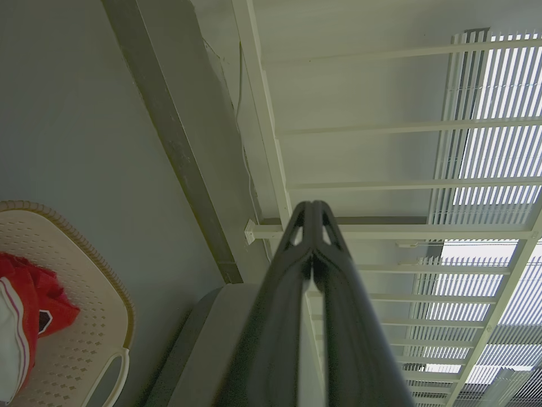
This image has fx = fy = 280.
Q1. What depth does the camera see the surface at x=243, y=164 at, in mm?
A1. 1042 millimeters

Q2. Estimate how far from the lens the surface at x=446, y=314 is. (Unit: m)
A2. 1.176 meters

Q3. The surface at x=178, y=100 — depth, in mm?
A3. 664 millimeters

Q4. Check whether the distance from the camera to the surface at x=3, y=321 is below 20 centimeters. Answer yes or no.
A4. no

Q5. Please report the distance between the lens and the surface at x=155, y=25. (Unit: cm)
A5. 58.8 centimeters

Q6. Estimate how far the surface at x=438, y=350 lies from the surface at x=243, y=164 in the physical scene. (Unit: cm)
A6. 133.7 centimeters

